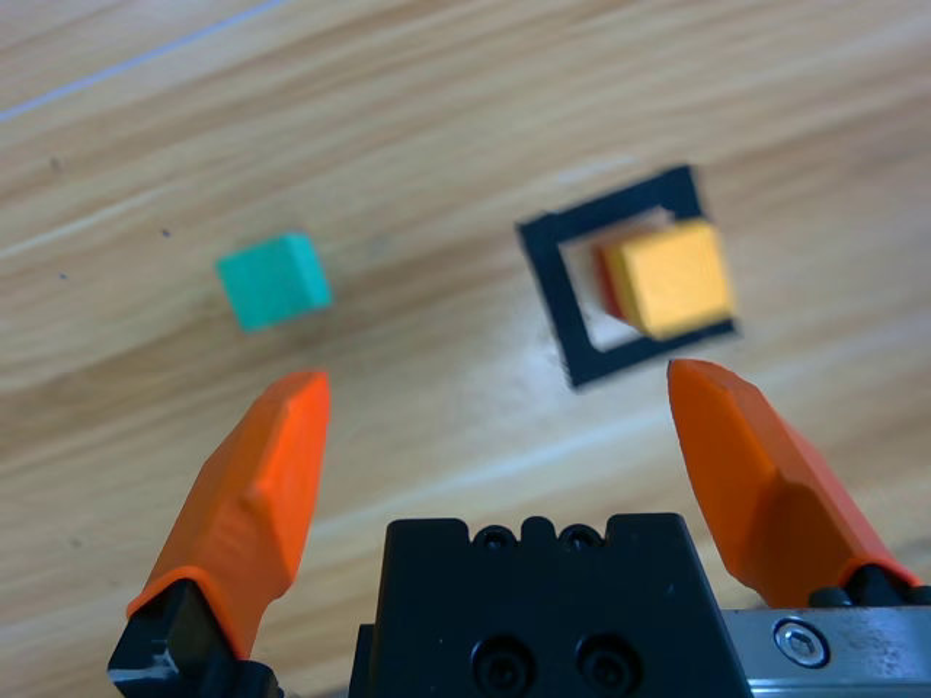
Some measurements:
**Question:** I'm about to grab the green cube. How wide is it (cm)? Round it.
**Answer:** About 5 cm.

**Question:** Find the real distance, not the image one, between the square near column 553, row 277 and the green cube near column 272, row 282. Measure in cm. Round it.
**Answer:** That's roughly 15 cm.

